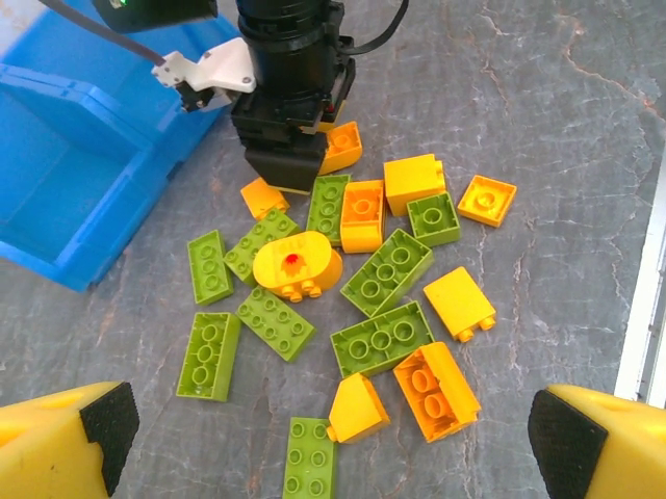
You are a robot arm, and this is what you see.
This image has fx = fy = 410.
[request] How wide is the long green brick seen at column 370, row 347 where the fingers would close on it?
A) 3.4 centimetres
B) 0.9 centimetres
C) 1.7 centimetres
[reply] A)
[request] how long the long green brick seen at column 370, row 347 in real life
A) 6.5 centimetres
B) 30.3 centimetres
C) 3.0 centimetres
D) 14.0 centimetres
[reply] A)
[request] Ignore everything else; how wide is the binned orange brick seen at column 486, row 202?
[reply] 3.4 centimetres
[request] Between the binned orange brick seen at column 486, row 202 and the long green brick seen at column 370, row 347, what's the distance?
A) 8.2 centimetres
B) 13.7 centimetres
C) 5.0 centimetres
[reply] B)
